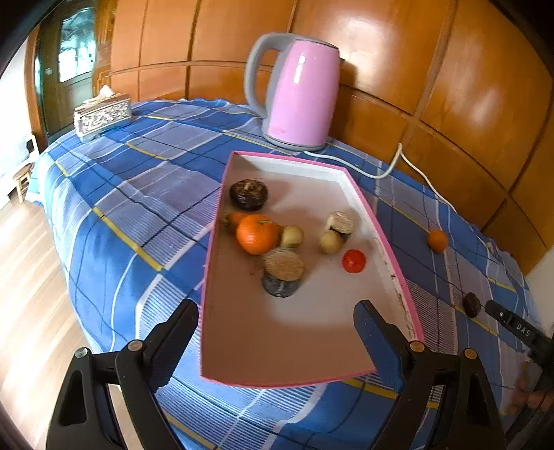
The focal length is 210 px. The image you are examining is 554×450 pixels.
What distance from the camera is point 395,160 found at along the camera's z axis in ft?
1.187

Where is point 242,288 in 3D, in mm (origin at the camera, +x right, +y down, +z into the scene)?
(-29, 41, 181)

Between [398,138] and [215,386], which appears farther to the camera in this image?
[398,138]

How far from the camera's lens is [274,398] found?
5.33 inches

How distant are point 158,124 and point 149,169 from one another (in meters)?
0.250

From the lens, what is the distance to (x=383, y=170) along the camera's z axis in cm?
43.9

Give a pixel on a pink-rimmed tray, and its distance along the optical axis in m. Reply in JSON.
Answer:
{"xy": [388, 249], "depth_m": 0.213}

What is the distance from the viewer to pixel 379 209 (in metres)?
0.320

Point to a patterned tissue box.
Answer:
[102,116]

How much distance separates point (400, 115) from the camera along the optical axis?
39.8cm

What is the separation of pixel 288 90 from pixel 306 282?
0.335 meters

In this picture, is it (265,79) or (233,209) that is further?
(265,79)

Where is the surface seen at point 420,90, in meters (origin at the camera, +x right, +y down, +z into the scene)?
(0.352, -0.367, 0.325)

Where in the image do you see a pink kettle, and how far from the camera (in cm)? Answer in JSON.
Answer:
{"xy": [298, 93], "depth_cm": 31.7}

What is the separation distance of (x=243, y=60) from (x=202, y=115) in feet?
0.747

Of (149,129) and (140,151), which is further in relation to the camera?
(149,129)

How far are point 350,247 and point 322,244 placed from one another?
0.048 metres

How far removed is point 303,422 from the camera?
0.418 feet

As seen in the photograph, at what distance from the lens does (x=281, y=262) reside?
0.574 feet

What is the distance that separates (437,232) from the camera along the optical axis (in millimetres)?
284
